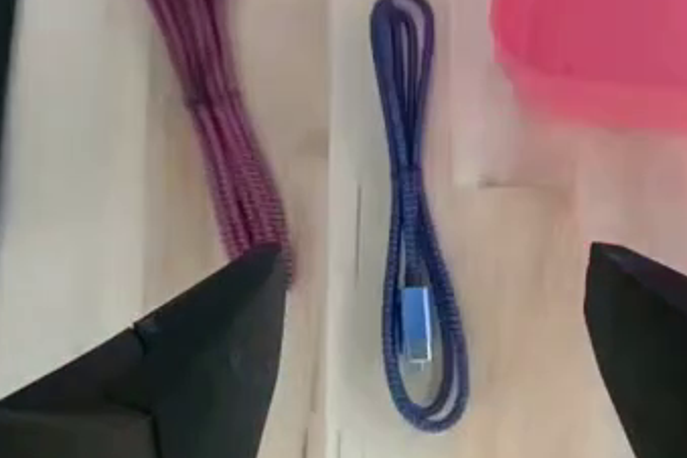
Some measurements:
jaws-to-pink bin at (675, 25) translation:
Right: 9.3 cm / up: 1.9 cm / forward: 14.3 cm.
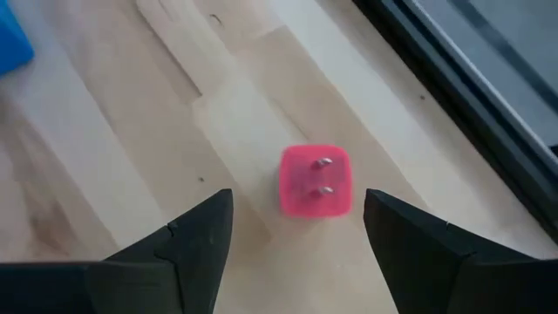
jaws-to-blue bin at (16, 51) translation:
Left: 15.9 cm / up: 5.5 cm / forward: 7.5 cm.
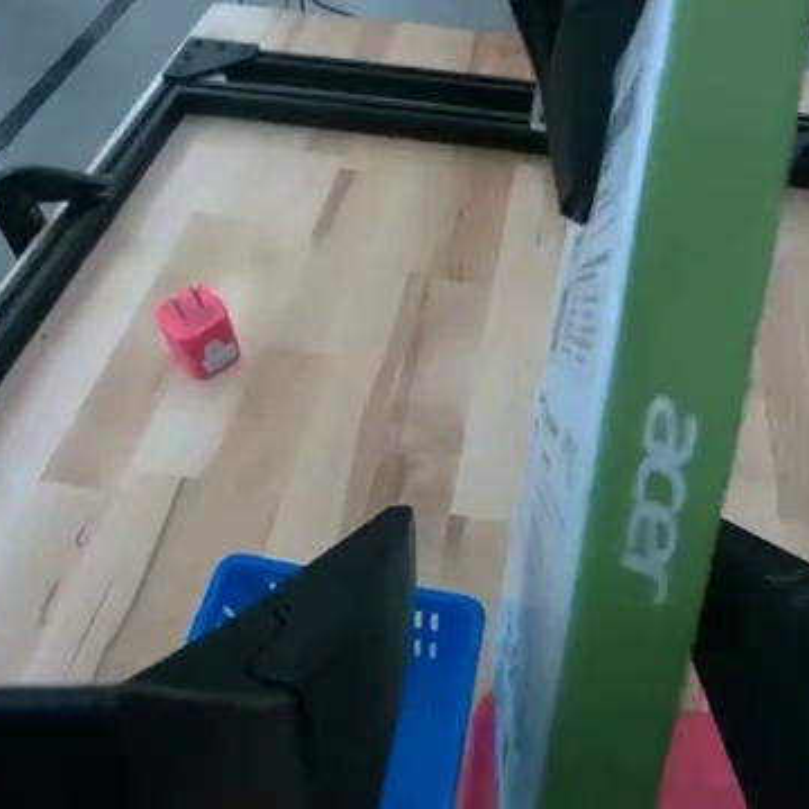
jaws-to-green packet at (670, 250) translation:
Right: 0.9 cm / up: 4.6 cm / back: 2.4 cm.
